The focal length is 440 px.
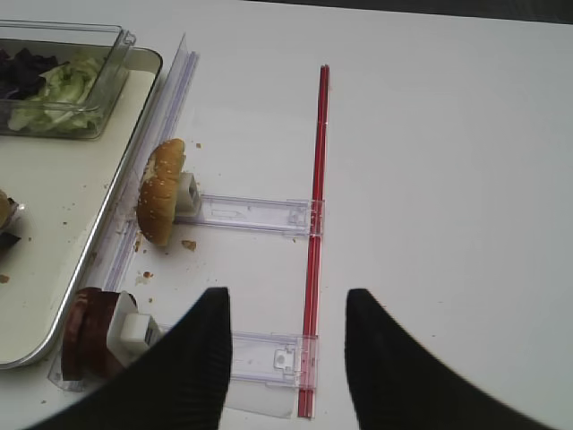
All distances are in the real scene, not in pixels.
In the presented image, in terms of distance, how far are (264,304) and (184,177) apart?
0.126m

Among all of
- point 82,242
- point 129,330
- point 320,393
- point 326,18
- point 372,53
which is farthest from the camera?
point 326,18

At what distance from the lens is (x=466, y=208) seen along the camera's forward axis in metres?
0.423

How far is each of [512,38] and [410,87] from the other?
189mm

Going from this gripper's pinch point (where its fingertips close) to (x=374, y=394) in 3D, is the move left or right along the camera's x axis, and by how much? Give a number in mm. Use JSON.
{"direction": "right", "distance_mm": 17}

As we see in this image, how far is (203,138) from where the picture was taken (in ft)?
1.525

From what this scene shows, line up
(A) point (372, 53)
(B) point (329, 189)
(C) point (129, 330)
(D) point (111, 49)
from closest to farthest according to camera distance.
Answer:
(C) point (129, 330) → (B) point (329, 189) → (D) point (111, 49) → (A) point (372, 53)

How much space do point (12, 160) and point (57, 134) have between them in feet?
0.160

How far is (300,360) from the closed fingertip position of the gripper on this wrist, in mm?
229

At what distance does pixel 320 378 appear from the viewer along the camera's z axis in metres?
0.324

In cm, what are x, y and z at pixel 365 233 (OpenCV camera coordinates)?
(7.0, 2.9, 40.1)

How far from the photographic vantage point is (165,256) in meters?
0.380

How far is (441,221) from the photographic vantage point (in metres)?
0.412

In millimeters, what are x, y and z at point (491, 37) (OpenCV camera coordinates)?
(273, -222, 597)

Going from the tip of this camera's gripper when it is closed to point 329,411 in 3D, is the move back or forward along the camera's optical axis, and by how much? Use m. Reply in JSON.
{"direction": "forward", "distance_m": 0.192}

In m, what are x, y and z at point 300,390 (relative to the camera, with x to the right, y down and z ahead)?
(0.008, 0.137, 0.319)

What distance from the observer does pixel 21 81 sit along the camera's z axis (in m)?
0.471

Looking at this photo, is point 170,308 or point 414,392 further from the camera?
point 170,308

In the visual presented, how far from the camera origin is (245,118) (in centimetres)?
48.6

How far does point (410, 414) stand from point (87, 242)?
14.10 inches

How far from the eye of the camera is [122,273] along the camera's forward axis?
1.209ft

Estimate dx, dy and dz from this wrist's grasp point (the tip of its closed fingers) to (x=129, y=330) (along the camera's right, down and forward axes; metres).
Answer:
(-0.107, 0.053, 0.176)

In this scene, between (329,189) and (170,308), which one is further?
(329,189)

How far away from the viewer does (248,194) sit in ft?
1.386

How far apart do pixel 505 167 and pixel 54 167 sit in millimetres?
455

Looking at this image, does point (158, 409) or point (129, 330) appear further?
point (129, 330)

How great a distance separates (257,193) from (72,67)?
258mm
